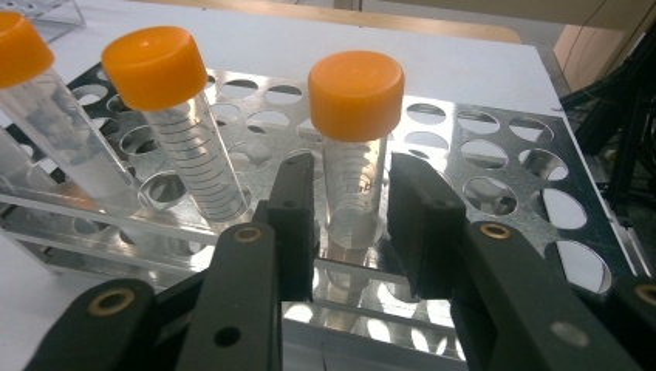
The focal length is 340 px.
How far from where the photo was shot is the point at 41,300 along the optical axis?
0.556 ft

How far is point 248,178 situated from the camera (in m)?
0.126

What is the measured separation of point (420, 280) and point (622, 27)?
5.435ft

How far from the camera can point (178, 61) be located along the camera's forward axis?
7.4cm

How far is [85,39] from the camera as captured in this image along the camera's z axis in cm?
36.1

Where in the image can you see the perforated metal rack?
(495, 166)

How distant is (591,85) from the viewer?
1.158 m

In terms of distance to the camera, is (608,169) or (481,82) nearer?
(481,82)

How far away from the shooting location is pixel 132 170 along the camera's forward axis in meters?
0.128

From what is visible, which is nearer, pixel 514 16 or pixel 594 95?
pixel 594 95

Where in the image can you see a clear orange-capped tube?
(355, 146)

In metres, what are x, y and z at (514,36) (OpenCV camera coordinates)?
(0.244, -0.195, 0.436)

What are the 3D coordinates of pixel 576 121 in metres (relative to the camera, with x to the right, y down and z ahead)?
(1.036, -0.267, 1.389)

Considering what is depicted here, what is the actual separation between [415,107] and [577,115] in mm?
1648

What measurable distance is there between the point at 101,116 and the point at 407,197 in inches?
5.63

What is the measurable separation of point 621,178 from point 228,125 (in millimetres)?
1370

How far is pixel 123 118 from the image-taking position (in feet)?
0.492

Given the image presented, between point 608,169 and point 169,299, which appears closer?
point 169,299

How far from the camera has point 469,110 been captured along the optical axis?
0.521 feet
